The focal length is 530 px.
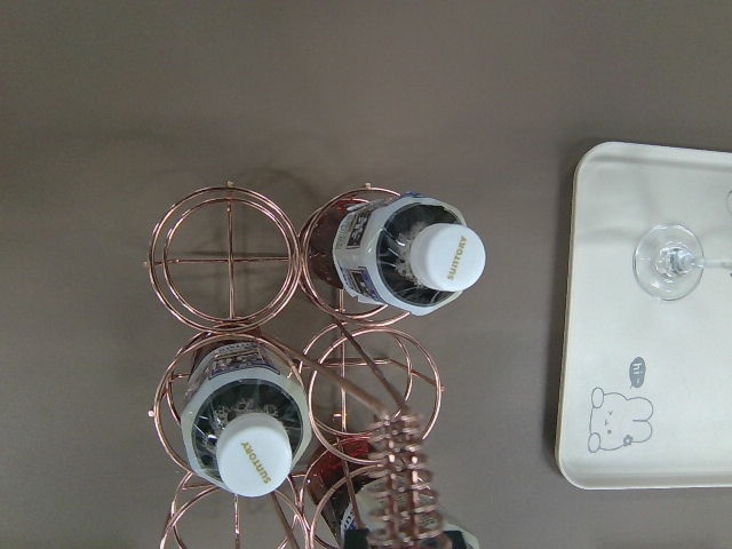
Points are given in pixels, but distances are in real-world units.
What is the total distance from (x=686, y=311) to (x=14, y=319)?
57.0cm

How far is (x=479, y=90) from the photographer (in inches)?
17.79

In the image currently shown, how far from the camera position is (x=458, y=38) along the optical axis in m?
0.447

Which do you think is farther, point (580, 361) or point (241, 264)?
point (580, 361)

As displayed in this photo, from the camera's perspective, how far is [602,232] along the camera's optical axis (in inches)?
18.60

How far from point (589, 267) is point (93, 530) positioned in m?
0.467

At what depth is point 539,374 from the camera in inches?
18.57

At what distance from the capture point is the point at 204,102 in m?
0.420

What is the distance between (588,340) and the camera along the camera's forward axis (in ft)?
1.561

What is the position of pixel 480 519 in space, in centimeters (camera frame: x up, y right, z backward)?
(-21.4, 10.1, -47.0)

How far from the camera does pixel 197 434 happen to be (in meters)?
0.254

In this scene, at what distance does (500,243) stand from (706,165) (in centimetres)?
20.7

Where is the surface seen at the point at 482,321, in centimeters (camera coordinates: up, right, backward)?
(-3.8, 10.0, -46.2)

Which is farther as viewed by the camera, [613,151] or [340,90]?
[613,151]

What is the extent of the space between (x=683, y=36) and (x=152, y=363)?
1.773 feet

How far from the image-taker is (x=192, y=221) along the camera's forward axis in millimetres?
422

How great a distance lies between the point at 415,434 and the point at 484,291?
0.198m

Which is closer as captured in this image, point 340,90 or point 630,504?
point 340,90

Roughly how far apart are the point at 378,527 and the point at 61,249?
0.314m

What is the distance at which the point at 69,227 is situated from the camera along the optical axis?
0.409 meters

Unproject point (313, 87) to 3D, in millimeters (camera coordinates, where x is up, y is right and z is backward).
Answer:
(154, -43, -431)
